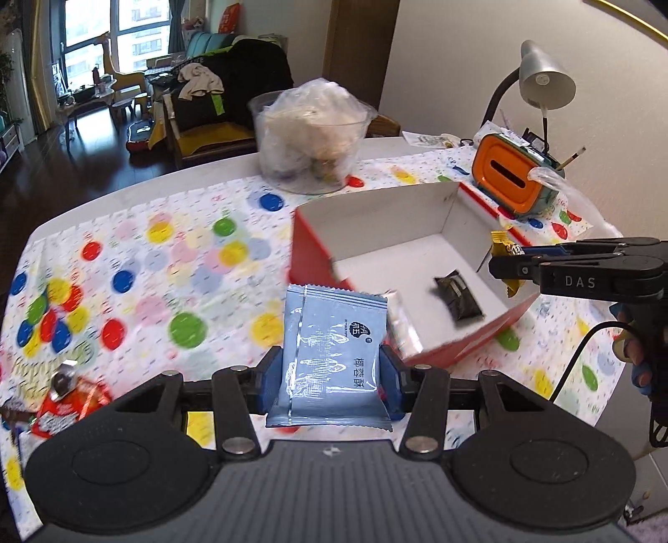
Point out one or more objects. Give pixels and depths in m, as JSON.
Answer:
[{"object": "red box", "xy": [317, 255], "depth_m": 0.316}, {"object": "black packet", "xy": [458, 299], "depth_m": 0.391}, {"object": "tablecloth", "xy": [167, 267], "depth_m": 0.400}]

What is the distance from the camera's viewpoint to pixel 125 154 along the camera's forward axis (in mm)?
2104

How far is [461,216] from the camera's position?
464 millimetres

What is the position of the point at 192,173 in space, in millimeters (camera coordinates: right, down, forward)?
(-284, -216, 574)

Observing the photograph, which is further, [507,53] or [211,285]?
[507,53]

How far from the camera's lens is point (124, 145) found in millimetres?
2232

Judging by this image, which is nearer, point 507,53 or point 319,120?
point 319,120

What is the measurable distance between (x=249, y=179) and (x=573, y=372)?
2.158ft

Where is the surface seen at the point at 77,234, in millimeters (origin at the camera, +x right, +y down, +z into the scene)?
(-452, -78, 421)

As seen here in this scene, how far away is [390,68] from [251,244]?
1156 millimetres

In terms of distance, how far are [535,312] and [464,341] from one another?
0.264 meters

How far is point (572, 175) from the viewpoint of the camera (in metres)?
0.695

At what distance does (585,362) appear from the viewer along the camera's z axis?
1.187 feet

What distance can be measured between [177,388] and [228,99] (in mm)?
2004

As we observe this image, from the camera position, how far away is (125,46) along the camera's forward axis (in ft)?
9.060

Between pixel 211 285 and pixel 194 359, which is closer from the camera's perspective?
pixel 194 359

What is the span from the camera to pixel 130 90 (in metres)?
2.985

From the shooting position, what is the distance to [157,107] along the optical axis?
1.769 metres
